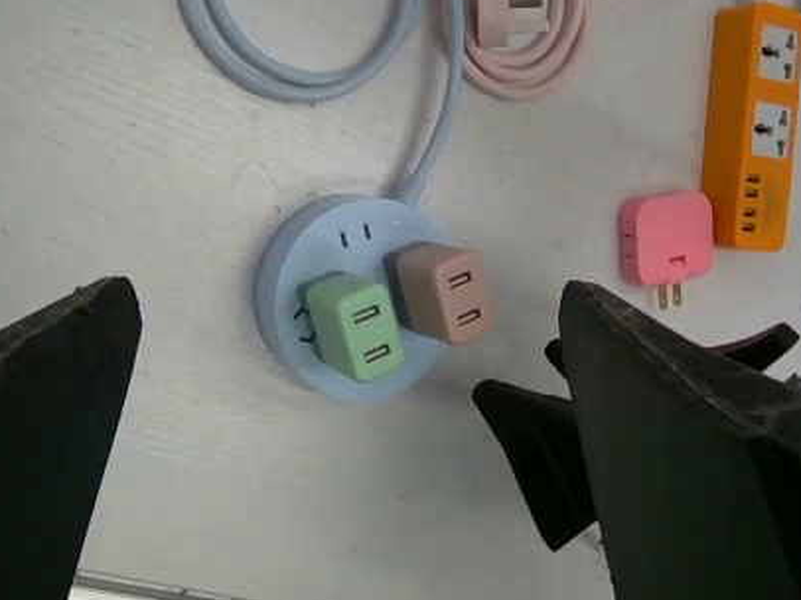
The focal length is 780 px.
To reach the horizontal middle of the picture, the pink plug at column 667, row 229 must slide left.
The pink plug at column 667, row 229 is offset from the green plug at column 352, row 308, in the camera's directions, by 19.2 cm to the right, 3.0 cm up and 15.4 cm forward.
